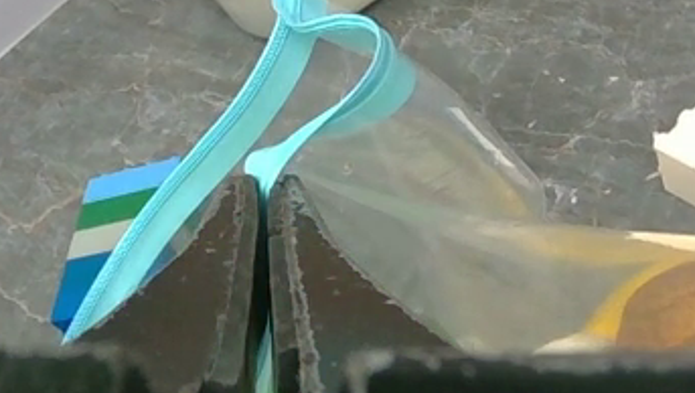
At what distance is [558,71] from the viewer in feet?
1.56

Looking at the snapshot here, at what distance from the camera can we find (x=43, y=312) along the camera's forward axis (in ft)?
1.67

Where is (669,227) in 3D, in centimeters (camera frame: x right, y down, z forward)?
(14.0, 1.2, 39.9)

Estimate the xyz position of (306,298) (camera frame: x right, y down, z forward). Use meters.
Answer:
(-0.004, 0.011, 0.094)

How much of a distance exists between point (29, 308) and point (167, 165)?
12.0 cm

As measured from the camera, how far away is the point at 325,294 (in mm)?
95

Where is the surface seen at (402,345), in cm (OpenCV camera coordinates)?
(0.5, 1.3, 8.2)

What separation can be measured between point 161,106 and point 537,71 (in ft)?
0.83

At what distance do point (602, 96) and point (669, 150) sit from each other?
0.250 ft

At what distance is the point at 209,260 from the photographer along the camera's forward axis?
0.10 m

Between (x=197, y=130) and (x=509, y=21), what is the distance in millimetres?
205

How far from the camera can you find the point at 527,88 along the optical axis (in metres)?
0.47

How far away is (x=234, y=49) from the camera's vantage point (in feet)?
1.94

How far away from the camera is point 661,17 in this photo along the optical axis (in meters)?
0.47

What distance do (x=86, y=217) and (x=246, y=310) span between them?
1.403 feet

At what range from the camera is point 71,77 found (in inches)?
25.47

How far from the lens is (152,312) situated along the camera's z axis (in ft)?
0.29
